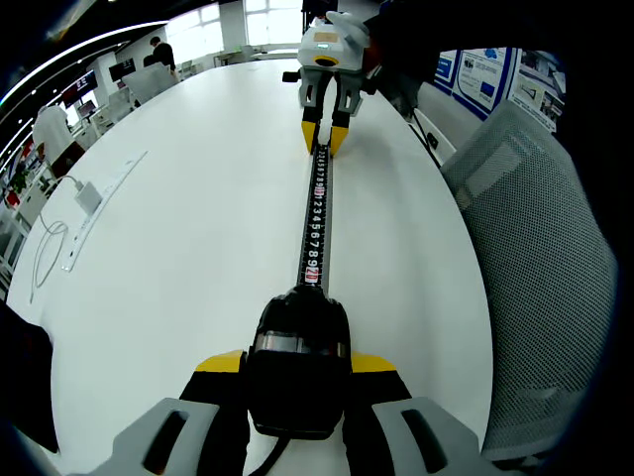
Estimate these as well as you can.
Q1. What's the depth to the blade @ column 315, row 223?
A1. Somewhere near 206 millimetres.

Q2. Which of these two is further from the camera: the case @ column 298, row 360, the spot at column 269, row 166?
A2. The spot at column 269, row 166 is further away.

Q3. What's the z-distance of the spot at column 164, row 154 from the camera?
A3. I'd say 312 millimetres.

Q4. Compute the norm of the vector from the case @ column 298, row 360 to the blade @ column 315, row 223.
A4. Roughly 148 millimetres.

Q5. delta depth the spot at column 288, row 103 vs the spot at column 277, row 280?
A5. It's 233 millimetres farther away.

